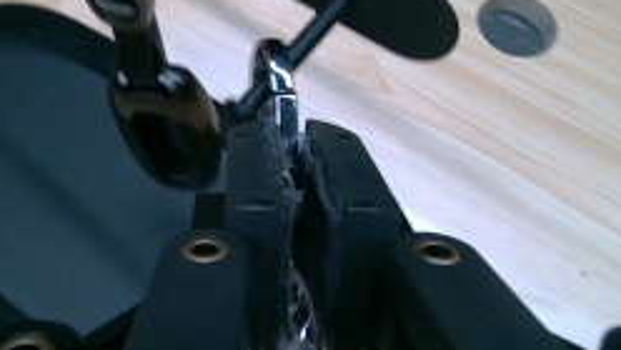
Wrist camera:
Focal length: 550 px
Comparing how far pixel (444, 183) and pixel (58, 271) are from the camera, the farther is pixel (444, 183).
Comparing how far pixel (83, 128) and pixel (389, 288) are from the camera, the farther is pixel (83, 128).
Seen from the camera, pixel (584, 246) lies at a depth of 31 cm.
The distance separating pixel (444, 183) and pixel (58, 271) is roughly 22 cm.
Pixel (537, 258) sits 31 cm from the camera.
From pixel (83, 128) to pixel (594, 248) it is 29 cm.
Pixel (594, 248) lies at roughly 31 cm from the camera.
The Euclidean distance from pixel (389, 288) to pixel (584, 246) measures 27 cm.
